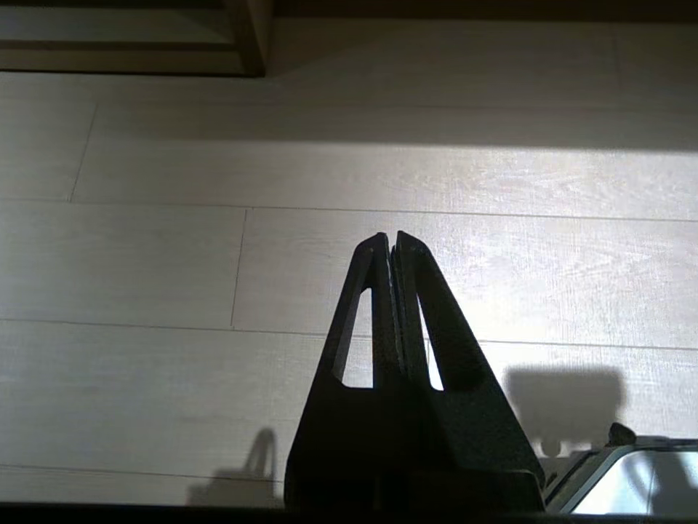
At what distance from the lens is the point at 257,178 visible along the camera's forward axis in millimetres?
765

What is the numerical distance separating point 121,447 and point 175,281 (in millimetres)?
241

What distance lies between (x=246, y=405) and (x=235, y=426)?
0.030 meters

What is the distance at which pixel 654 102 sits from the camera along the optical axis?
0.788 meters

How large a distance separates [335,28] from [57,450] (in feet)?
2.644

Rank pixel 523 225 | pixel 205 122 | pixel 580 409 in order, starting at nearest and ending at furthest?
pixel 580 409 < pixel 523 225 < pixel 205 122

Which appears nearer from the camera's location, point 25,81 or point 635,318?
point 635,318

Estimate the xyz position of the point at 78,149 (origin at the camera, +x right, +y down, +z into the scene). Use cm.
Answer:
(-45.5, -18.9, 79.2)

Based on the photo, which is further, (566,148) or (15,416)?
(566,148)

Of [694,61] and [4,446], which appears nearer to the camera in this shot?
[4,446]

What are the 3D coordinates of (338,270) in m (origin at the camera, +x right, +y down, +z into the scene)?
(-0.016, 0.012, 0.710)

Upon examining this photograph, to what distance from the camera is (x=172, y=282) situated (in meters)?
0.712

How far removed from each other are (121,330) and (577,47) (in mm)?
883

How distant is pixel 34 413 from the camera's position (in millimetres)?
656

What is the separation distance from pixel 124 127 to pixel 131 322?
1.120 ft

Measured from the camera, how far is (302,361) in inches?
26.33

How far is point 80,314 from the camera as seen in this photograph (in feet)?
2.297

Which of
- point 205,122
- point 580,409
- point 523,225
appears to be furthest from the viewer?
point 205,122

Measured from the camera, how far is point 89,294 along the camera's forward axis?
710mm

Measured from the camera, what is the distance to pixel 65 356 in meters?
0.681

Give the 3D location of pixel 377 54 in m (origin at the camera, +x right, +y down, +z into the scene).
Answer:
(0.050, -0.365, 0.836)

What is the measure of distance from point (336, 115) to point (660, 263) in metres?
0.553

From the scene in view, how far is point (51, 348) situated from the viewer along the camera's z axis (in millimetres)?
685
